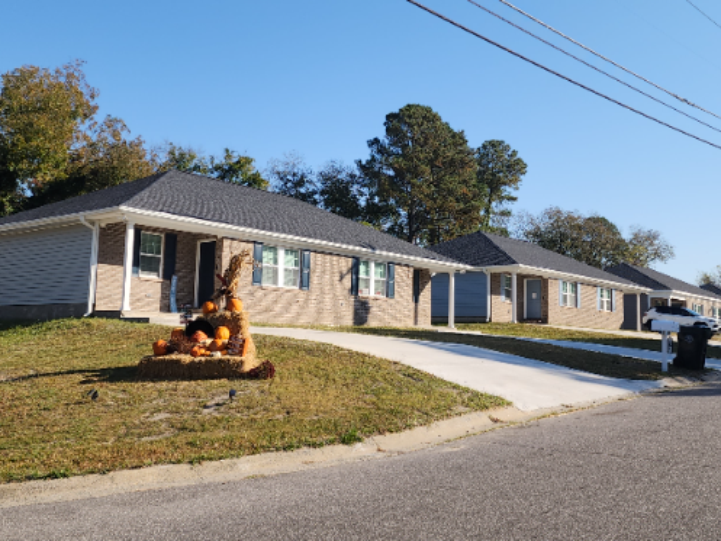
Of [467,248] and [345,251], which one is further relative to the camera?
[467,248]

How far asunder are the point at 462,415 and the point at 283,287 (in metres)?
12.6

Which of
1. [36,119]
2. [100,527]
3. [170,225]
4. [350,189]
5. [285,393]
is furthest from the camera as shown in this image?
[350,189]

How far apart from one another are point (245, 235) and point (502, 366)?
930 cm

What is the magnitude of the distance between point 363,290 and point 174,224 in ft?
25.4

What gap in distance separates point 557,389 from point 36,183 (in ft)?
104

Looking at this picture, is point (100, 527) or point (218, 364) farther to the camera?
point (218, 364)

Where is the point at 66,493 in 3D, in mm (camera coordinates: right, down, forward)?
(-2545, 1933, 5965)

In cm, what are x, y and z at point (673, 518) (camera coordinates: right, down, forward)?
(207, 164, 451)

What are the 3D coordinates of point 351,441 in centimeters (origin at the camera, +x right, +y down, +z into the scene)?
(-9, 189, 756)

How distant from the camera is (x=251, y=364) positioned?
10.6 meters

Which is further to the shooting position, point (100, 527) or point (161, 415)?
point (161, 415)

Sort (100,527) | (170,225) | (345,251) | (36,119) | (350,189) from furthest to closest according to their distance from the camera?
(350,189) → (36,119) → (345,251) → (170,225) → (100,527)

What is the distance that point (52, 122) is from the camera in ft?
115

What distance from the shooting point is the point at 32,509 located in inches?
216

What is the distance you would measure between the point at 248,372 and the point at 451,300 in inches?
713

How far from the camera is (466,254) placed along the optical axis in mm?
34126

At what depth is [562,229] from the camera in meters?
63.3

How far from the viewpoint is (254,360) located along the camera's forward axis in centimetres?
1094

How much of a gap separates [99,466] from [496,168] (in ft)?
179

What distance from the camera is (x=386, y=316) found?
25.0 metres

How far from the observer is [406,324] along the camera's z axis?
25980 millimetres

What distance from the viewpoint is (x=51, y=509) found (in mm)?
5432
